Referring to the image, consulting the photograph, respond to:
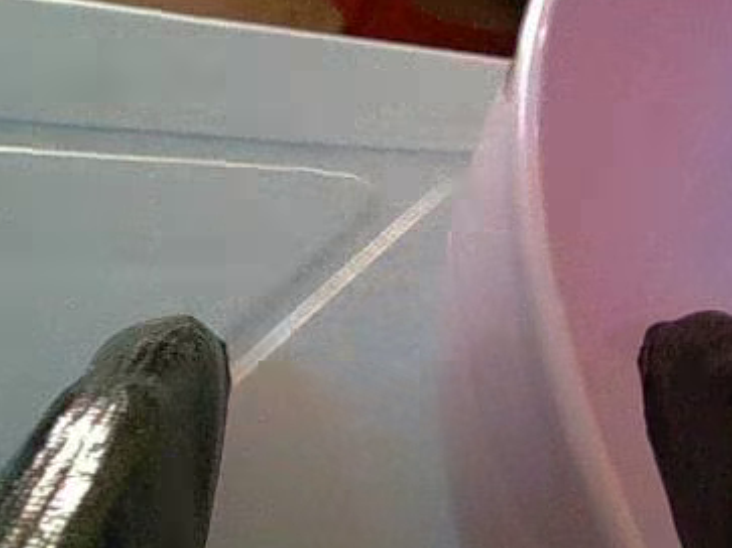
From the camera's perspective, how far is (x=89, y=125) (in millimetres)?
128

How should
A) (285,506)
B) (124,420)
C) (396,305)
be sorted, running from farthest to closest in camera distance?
(396,305) → (285,506) → (124,420)

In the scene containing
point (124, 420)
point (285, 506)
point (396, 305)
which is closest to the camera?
point (124, 420)

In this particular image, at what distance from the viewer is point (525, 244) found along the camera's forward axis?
7.4 cm

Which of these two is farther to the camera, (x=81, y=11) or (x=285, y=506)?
(x=81, y=11)

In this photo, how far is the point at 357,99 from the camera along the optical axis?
147 millimetres

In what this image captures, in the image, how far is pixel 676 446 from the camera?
80mm

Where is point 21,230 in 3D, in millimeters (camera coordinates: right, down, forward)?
(-47, -6, 116)

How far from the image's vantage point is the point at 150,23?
5.52 inches

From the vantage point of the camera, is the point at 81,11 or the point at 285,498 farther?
the point at 81,11

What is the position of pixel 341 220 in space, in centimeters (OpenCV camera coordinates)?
(-0.4, -0.9, 13.3)

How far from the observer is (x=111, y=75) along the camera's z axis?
0.134 meters

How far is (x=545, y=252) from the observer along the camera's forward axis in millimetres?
74

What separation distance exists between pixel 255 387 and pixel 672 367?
0.057 meters

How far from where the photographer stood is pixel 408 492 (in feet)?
0.364

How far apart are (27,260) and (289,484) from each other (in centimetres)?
4.7

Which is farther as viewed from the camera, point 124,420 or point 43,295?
point 43,295

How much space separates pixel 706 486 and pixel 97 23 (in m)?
0.115

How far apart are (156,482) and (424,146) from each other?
9.1 centimetres

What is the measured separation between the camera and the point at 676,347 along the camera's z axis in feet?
0.277

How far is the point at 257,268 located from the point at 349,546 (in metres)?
0.043

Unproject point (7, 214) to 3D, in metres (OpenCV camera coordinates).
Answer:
(-0.049, -0.008, 0.117)
